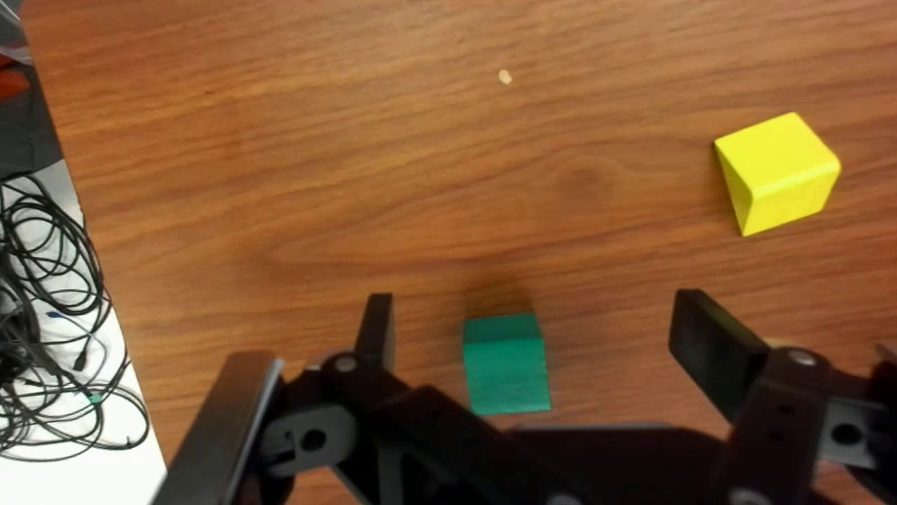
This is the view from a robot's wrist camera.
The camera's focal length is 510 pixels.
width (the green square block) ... 3.0 centimeters.
